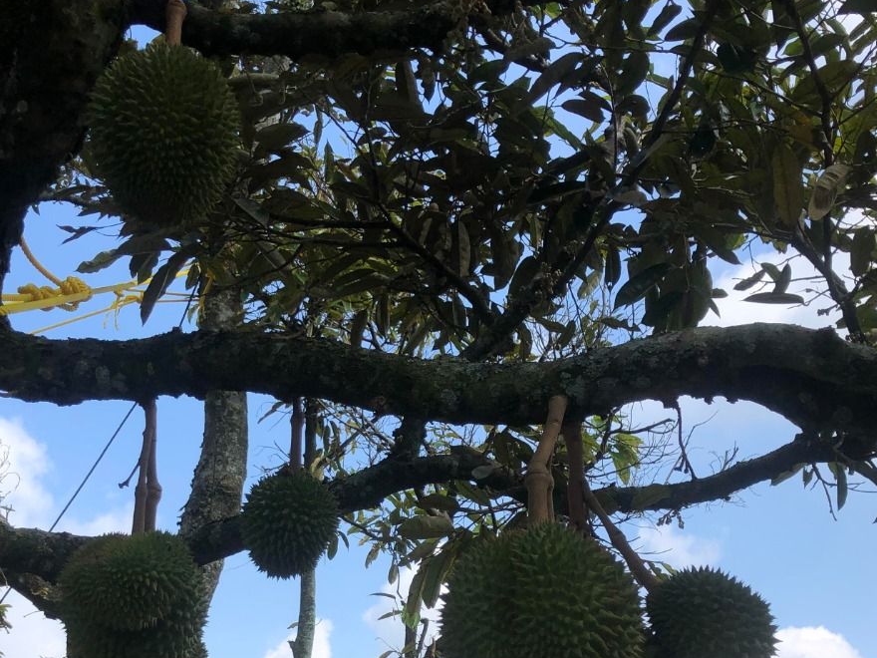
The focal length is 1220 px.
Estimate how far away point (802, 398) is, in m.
0.995
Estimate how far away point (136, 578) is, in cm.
113.7
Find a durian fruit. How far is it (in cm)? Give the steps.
Pixel: (541, 620)
Edge pixels: (441, 609), (642, 633)
Apparent size = √((642 − 441)² + (633 − 609)²) = 202 px
Real size ≈ 16.1 cm
Depth = focal length × real size ÷ apparent size = 1220 × 16.1 ÷ 202 = 97.2 cm
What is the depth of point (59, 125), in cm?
118.5
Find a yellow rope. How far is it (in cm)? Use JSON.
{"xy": [17, 302], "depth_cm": 134.3}
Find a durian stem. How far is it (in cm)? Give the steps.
Pixel: (146, 477)
Edge pixels: (142, 532), (151, 400)
Apparent size = √((151 − 142)² + (532 − 400)²) = 132 px
Real size ≈ 12.9 cm
Depth = focal length × real size ÷ apparent size = 1220 × 12.9 ÷ 132 = 119.2 cm
